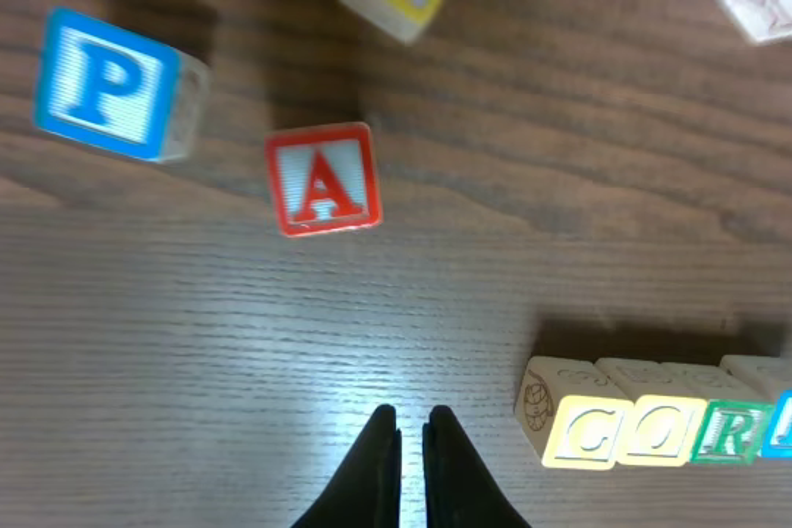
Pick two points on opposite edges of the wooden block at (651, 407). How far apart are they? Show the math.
Real span: about 4.0 cm
Edge pixels: (651, 363), (651, 465)
Span in the image = 465 - 363 = 102 px
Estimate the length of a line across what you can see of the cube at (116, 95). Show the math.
Real span: about 3.0 cm
Edge pixels: (101, 147), (135, 34)
Span in the image = sqrt((135 - 101)^2 + (147 - 34)^2) = 118 px
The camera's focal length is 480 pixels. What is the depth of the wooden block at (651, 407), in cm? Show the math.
Depth = focal length * real span / span in the image = 480 * 4.0 / 102 = 18.8 cm
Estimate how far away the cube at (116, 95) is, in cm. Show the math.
Depth = focal length * real span / span in the image = 480 * 3.0 / 118 = 12.2 cm
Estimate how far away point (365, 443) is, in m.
0.076
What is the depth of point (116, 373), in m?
0.171
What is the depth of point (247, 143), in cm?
15.6
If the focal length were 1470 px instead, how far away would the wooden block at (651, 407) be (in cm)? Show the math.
Depth = focal length * real span / span in the image = 1470 * 4.0 / 102 = 57.6 cm
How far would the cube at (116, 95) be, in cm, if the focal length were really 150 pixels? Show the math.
Depth = focal length * real span / span in the image = 150 * 3.0 / 118 = 3.8 cm
